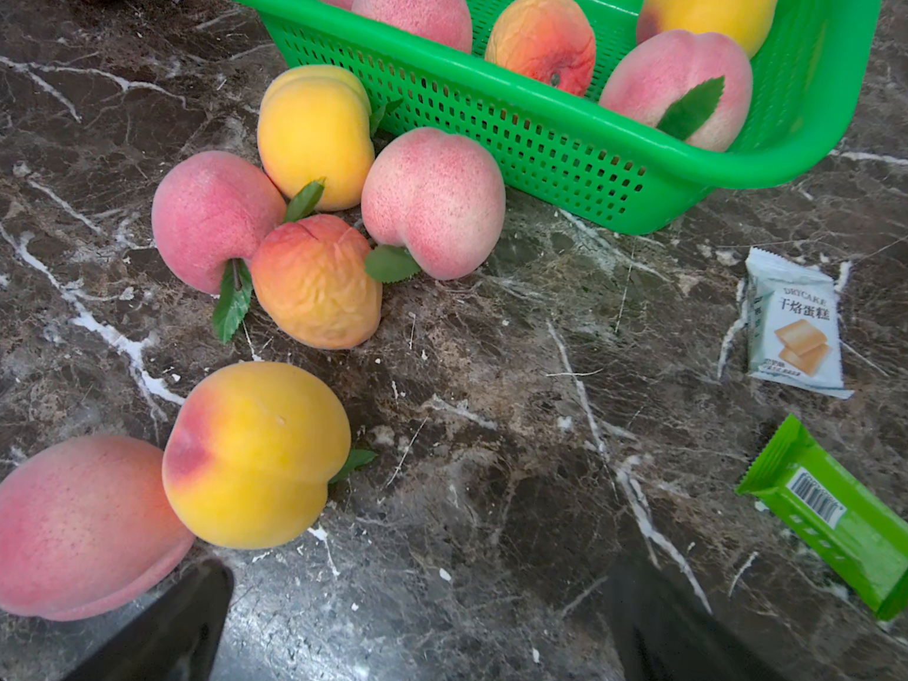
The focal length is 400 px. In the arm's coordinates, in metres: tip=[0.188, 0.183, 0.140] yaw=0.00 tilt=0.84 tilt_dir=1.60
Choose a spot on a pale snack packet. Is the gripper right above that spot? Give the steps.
Pale snack packet: pixel (796, 325)
Going straight down, the gripper lands at: (429, 542)
Gap right in the picture ≈ 0.220 m
Gap up in the picture ≈ 0.114 m
Picture right, in the arm's axes = (cos(yaw), sin(yaw)) = (cos(0.00), sin(0.00)) = (1.000, 0.000)
Picture up, in the arm's axes = (-sin(yaw), cos(yaw)) = (0.000, 1.000)
Move = gap right * picture right + gap up * picture up = 0.220 * (1.000, 0.000) + 0.114 * (0.000, 1.000) = (0.220, 0.114) m
New position = tip + move = (0.188, 0.183) + (0.220, 0.114) = (0.408, 0.297) m
Distance to move = sqrt(0.220^2 + 0.114^2) = 0.248 m
Lined up (within 0.02 m)? 0.248 >= 0.02, so no
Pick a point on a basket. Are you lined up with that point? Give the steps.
Basket: pixel (531, 145)
Going straight down, the gripper lands at: (429, 542)
Gap right in the picture ≈ 0.060 m
Gap up in the picture ≈ 0.201 m
Picture right, in the arm's axes = (cos(yaw), sin(yaw)) = (cos(0.00), sin(0.00)) = (1.000, 0.000)
Picture up, in the arm's axes = (-sin(yaw), cos(yaw)) = (0.000, 1.000)
Move = gap right * picture right + gap up * picture up = 0.060 * (1.000, 0.000) + 0.201 * (0.000, 1.000) = (0.060, 0.201) m
New position = tip + move = (0.188, 0.183) + (0.060, 0.201) = (0.248, 0.384) m
Distance to move = sqrt(0.060^2 + 0.201^2) = 0.210 m
Lined up (within 0.02 m)? 0.210 >= 0.02, so no
